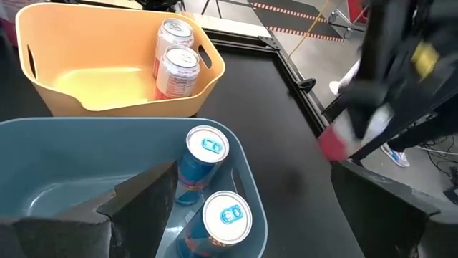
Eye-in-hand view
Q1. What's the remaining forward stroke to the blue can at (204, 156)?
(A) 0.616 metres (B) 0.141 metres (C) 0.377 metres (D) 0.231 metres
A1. B

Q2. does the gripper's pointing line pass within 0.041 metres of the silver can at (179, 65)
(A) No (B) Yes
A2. A

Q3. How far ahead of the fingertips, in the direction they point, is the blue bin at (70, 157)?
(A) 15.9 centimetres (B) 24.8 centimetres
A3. A

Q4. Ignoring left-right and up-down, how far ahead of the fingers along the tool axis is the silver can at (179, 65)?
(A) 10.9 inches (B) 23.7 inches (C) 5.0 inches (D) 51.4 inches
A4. A

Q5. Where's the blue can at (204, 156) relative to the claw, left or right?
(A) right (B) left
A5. B

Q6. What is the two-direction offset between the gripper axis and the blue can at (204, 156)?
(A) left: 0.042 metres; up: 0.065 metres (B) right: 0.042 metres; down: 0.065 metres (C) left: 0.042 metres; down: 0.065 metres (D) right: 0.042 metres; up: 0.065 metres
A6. C

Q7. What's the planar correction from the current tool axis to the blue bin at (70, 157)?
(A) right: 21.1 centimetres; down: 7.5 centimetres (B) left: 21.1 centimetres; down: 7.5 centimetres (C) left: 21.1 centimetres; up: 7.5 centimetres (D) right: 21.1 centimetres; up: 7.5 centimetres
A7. B

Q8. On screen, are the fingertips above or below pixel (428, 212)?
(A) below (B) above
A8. B

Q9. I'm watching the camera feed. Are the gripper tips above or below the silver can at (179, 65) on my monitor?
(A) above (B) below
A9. B

